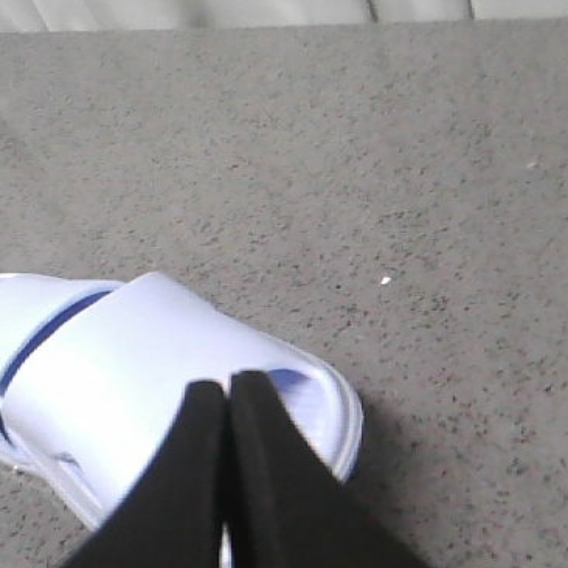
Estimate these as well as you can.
Query: How much further along its pointing direction must the tool tip go to reach the level of the slipper (mm)? Just the number.
Result: 146
Query: How far laterally do the gripper fingers have to travel to be aligned with the slipper (mm)? Just the number. Count left as positive.
Result: 61
